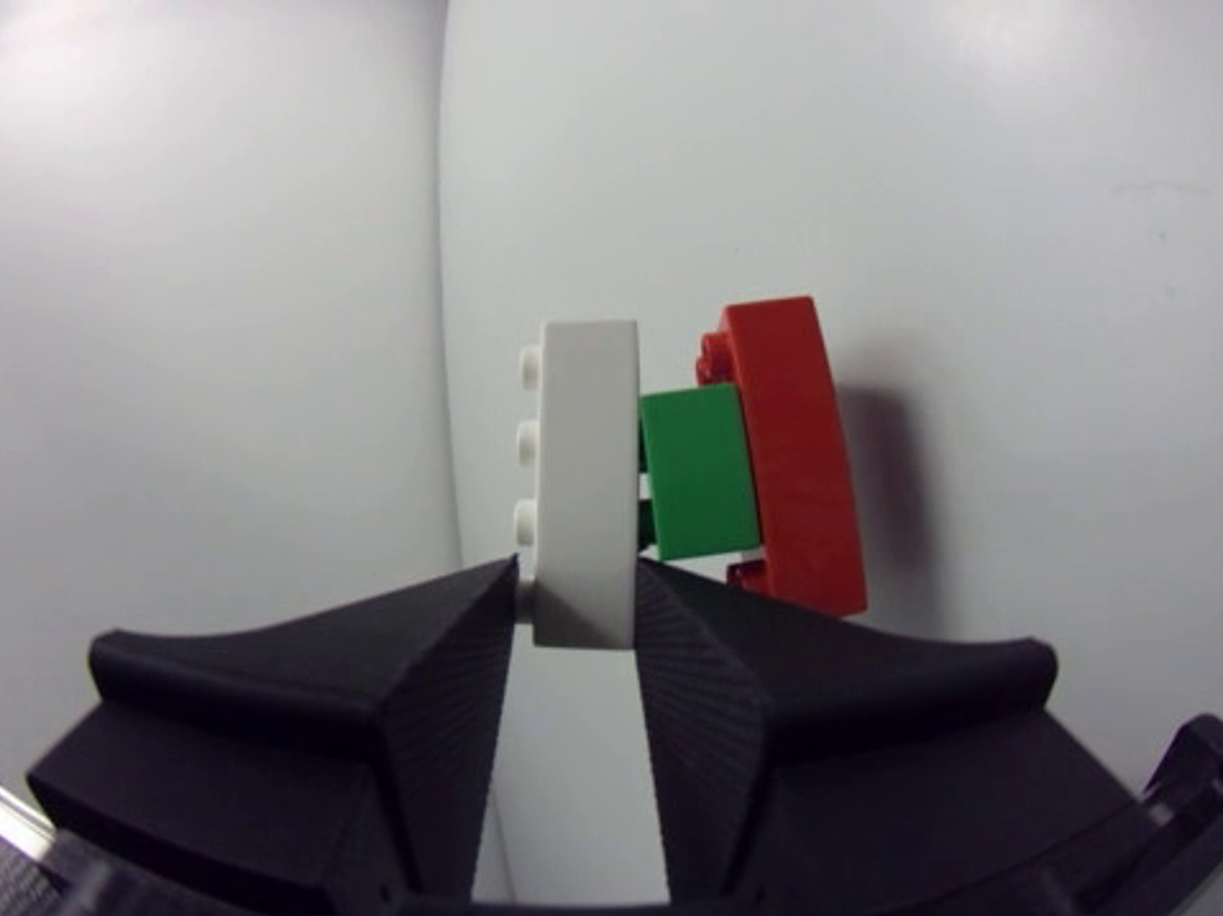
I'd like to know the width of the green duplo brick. About 2.1 centimetres.
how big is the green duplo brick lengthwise About 3.5 centimetres.
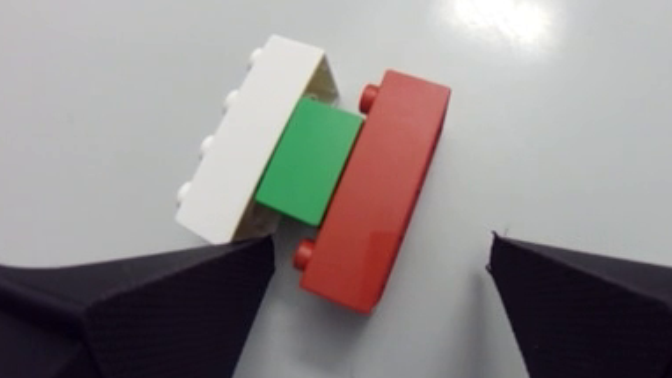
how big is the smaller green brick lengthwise About 3.0 centimetres.
